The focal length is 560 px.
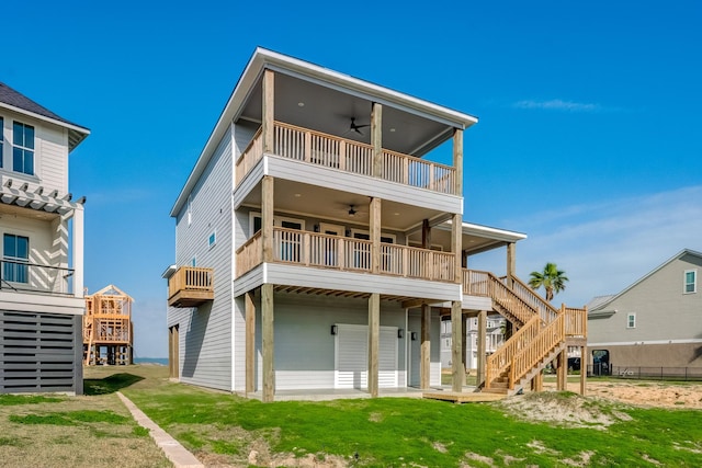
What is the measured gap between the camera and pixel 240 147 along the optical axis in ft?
63.0

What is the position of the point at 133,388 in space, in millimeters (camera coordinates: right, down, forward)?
(-7781, 5527, 20094)

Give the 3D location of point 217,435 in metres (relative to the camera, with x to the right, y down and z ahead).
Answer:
(-2.51, 3.80, 10.59)

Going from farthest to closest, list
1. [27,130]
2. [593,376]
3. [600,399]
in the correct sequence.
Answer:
[593,376] > [27,130] > [600,399]

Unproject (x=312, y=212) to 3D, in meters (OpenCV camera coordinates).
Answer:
(-1.36, -0.77, 19.67)

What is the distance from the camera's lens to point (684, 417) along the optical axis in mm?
14430

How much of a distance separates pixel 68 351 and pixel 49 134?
7.19 m

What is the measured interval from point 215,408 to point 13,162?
411 inches

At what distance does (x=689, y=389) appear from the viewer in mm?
24969

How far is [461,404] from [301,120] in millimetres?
10788

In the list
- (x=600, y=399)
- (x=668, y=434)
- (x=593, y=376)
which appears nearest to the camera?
(x=668, y=434)

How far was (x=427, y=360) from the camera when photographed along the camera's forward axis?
19844 mm

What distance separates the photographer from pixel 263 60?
1548cm

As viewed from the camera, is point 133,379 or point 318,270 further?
point 133,379

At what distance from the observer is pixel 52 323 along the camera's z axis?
16297mm

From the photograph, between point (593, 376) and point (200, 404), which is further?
point (593, 376)

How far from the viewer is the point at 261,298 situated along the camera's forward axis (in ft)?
53.1

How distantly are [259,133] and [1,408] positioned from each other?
9.44 m

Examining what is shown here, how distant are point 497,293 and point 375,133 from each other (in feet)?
28.8

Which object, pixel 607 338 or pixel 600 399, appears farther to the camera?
pixel 607 338

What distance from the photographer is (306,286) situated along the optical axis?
16.1m

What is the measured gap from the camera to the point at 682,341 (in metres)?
35.6

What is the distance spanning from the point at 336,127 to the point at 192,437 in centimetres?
1274
